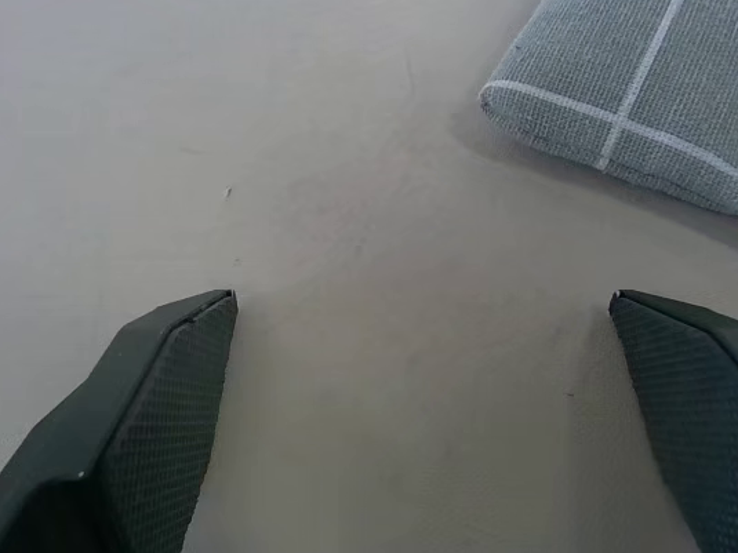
Seen from the camera, of pixel (391, 385) and pixel (180, 528) the further one is pixel (391, 385).
The distance between the lens and the pouch at (679, 68) is 0.108 m.
The distance separating the pouch at (679, 68) and pixel (400, 335) is roughly 0.078 m.
Between pixel (617, 432) and pixel (391, 385), the distance is 0.040 m.
Pixel (689, 286) appears at a camera distance of 0.105 m.
Pixel (265, 357) lies at roughly 0.103 m from the camera.
